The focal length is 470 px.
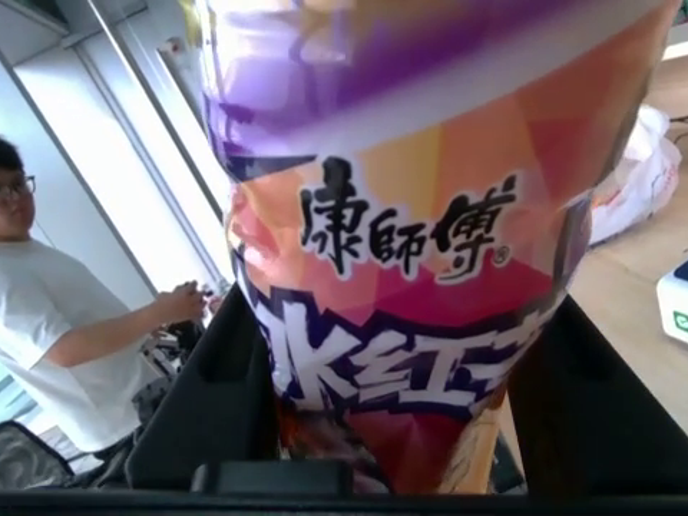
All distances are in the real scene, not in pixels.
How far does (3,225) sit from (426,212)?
1.61m

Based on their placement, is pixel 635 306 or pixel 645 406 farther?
pixel 635 306

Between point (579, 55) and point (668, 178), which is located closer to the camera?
point (579, 55)

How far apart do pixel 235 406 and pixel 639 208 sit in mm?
678

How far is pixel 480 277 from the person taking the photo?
2.56 inches

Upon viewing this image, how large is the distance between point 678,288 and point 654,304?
0.311 feet

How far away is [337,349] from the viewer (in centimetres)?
7.1

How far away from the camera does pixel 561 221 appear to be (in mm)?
63

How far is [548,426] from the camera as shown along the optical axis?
80mm

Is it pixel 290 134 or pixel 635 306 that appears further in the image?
pixel 635 306

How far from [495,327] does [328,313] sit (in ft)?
0.08

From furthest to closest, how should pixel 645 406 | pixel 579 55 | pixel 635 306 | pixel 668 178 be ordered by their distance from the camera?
1. pixel 668 178
2. pixel 635 306
3. pixel 645 406
4. pixel 579 55

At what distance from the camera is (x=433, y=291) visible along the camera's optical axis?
0.07 meters

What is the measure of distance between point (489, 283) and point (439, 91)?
0.03m

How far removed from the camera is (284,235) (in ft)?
0.21

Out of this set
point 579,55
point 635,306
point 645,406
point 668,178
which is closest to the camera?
point 579,55

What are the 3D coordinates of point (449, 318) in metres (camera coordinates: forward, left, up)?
(0.068, -0.015, -0.009)

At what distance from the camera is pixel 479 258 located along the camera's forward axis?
0.06 m

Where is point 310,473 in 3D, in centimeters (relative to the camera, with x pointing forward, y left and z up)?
(6.2, 0.4, -2.8)

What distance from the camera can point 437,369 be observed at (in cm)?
7.4

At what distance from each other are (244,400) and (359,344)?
2.2 cm

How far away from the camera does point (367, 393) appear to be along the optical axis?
0.08 metres

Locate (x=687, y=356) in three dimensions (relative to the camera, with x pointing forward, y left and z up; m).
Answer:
(0.381, -0.285, -0.081)
